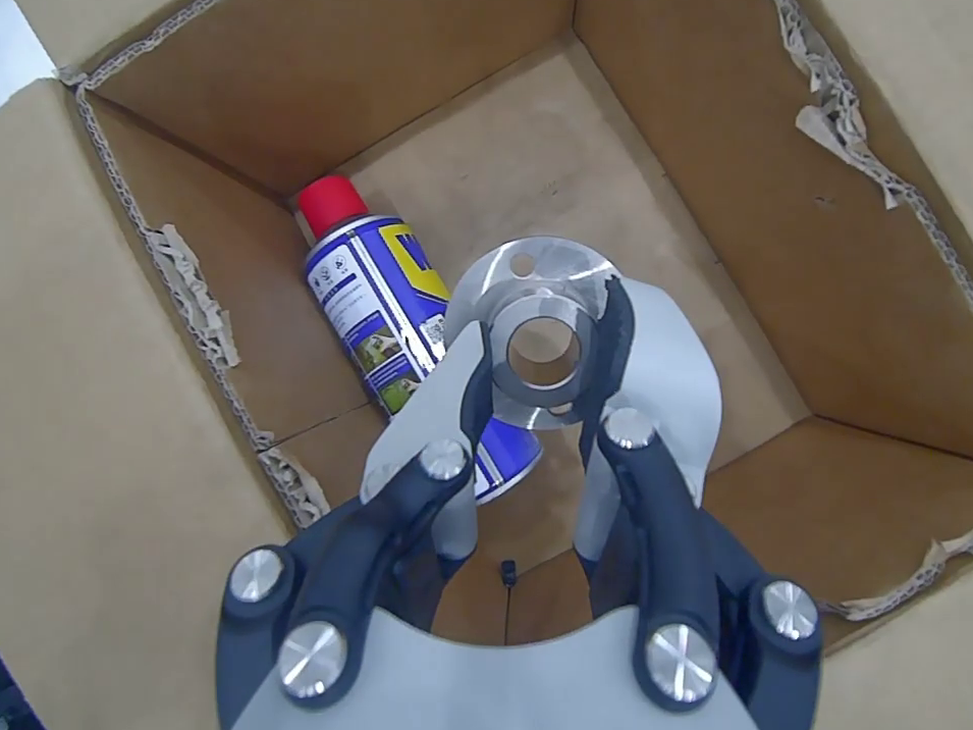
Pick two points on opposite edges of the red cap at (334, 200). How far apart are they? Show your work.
True span ~ 3.1 cm
Edge pixels: (304, 217), (354, 190)
Span in pixels = sqrt((354 - 304)**2 + (217 - 190)**2) = 57 px
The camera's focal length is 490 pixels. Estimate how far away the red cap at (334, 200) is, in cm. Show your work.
Depth = focal length * true span / span in pixels = 490 * 3.1 / 57 = 26.6 cm
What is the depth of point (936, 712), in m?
0.147
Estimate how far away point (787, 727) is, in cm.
5.8
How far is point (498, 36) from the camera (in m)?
0.270
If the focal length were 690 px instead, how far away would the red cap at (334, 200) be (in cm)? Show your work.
Depth = focal length * true span / span in pixels = 690 * 3.1 / 57 = 37.5 cm
